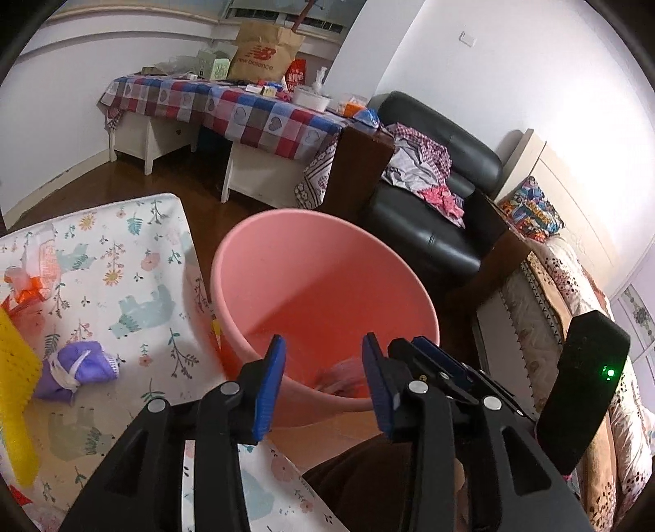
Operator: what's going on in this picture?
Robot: a robot gripper is held over a pink bucket in a lived-in room, with a table in a patterned cloth beside it and a desk, a black chair and a bed further back.
Operator: Let me know the depth of the point located at (x=135, y=262). (Unit: centimeters)
Robot: 19.3
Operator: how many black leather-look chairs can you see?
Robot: just one
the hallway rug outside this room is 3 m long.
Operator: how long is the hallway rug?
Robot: 3 m
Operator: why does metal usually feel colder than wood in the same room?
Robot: metal conducts heat away from your skin faster than wood does.
Operator: From where this photo was taken, how far away is the pink bin located at (x=287, y=229) in centimeters?
Robot: 28.1
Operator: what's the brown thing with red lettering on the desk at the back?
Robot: a paper bag
Operator: How far apart, point to point, are the pink bin located at (x=287, y=229) and the point located at (x=135, y=262) in centimeters?
Robot: 17.0
